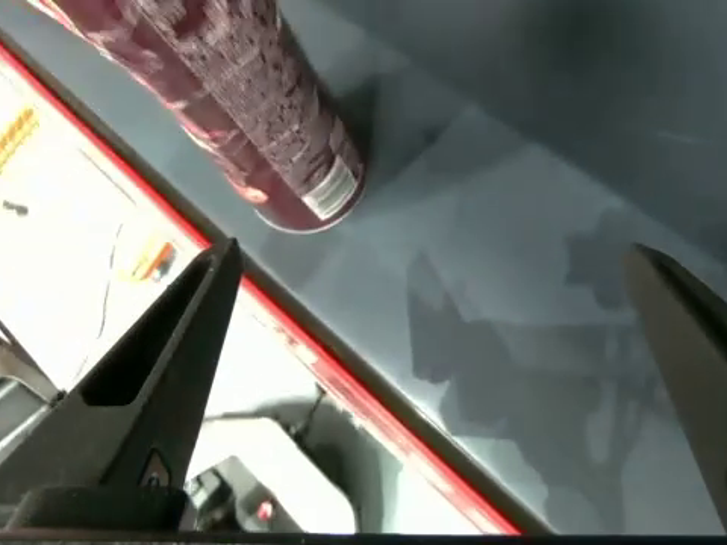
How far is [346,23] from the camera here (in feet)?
1.01

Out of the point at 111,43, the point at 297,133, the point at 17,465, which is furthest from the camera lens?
the point at 297,133

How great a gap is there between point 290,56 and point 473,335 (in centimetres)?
14.9

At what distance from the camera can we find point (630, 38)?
0.867ft

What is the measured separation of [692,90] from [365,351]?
0.729 ft

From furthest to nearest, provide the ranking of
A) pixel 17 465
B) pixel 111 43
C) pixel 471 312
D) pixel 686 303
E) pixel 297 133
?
pixel 471 312 → pixel 297 133 → pixel 111 43 → pixel 686 303 → pixel 17 465

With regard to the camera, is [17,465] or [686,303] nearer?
[17,465]

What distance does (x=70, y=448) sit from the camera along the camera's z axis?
7.2cm

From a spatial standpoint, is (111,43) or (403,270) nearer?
(111,43)

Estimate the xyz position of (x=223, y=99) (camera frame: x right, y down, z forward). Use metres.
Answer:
(-0.046, -0.057, 0.167)

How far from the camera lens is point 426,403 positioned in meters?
0.24

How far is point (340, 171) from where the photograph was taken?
0.24m

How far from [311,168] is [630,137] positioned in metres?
0.17

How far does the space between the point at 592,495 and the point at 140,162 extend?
307 millimetres

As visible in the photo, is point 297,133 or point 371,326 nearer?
point 297,133

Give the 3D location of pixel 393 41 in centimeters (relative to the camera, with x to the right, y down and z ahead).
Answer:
(1.8, -13.9, 29.6)

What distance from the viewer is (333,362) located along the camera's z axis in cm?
25.1

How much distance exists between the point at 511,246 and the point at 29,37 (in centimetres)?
36.1

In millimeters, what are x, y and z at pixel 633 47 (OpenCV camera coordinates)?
(151, -126, 263)

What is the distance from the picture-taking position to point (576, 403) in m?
0.22

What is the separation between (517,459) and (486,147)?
0.16 meters

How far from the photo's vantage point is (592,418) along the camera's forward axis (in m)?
0.22

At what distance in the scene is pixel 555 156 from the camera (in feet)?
0.84
